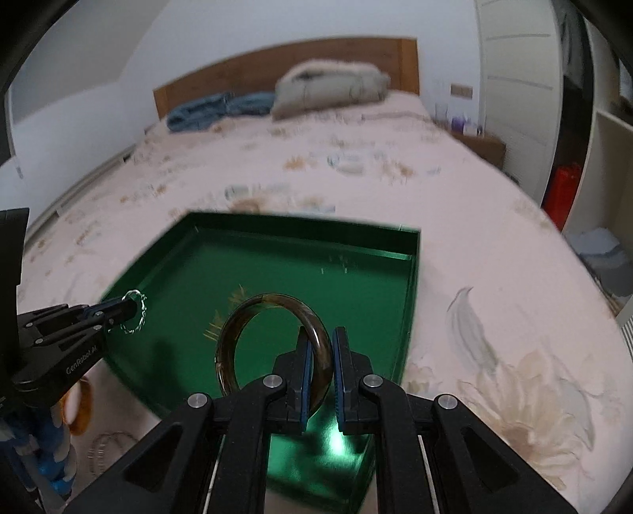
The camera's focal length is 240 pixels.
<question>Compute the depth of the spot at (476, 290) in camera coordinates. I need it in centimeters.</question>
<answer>From the lens, the spot at (476, 290) is about 18.2 centimeters away.</answer>
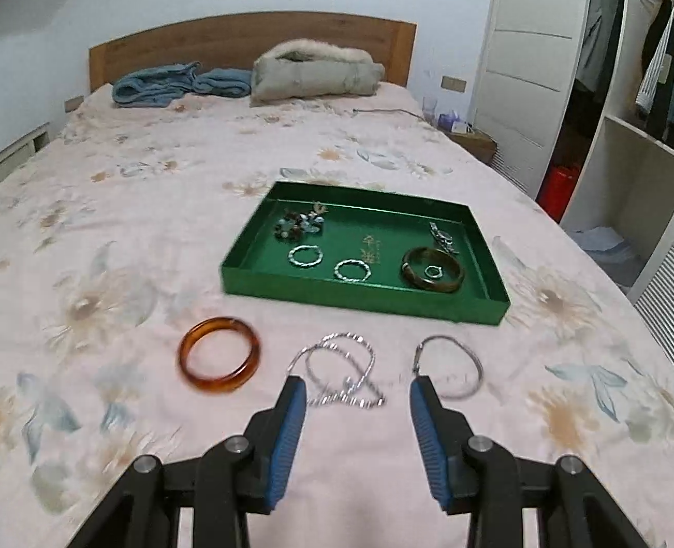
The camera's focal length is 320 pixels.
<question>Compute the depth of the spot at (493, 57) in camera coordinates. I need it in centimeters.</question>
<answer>From the lens, the spot at (493, 57) is about 141.5 centimeters away.</answer>
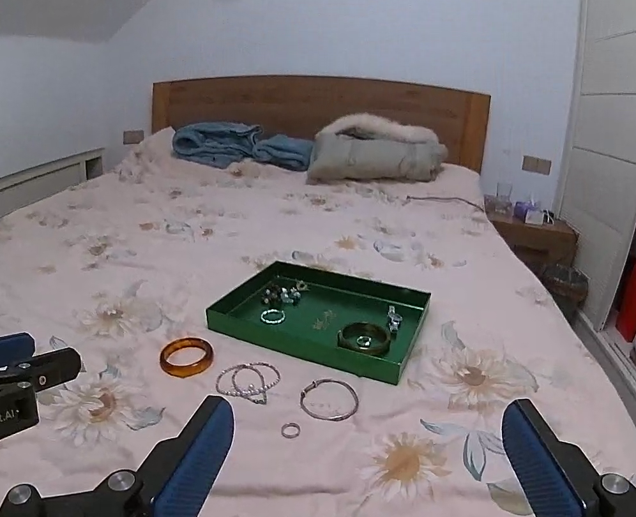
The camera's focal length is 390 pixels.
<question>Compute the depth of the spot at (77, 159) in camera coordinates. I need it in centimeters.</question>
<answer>From the lens, the spot at (77, 159) is about 207.6 centimeters away.</answer>
